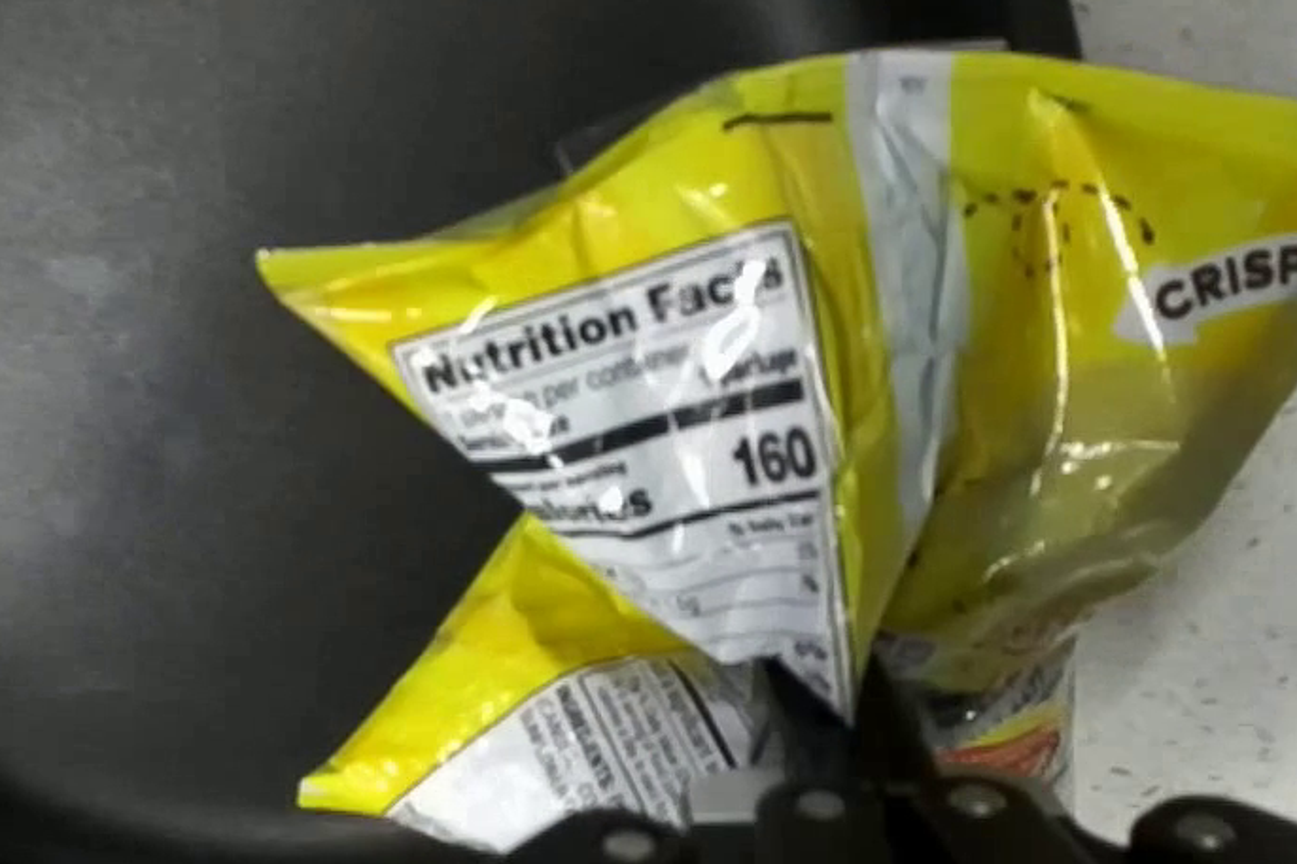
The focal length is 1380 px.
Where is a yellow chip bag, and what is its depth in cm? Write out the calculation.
Position in the image: (840, 384)
Endpoints: (835, 56), (920, 686)
Size in pixels = sqrt((920 - 835)^2 + (686 - 56)^2) = 636 px
Actual size ≈ 7.0 cm
Distance from the camera = focal length * actual size / size in pixels = 1380 * 7.0 / 636 = 15.2 cm
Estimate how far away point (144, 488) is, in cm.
27.5
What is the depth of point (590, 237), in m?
0.143
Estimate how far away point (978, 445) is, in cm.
15.0
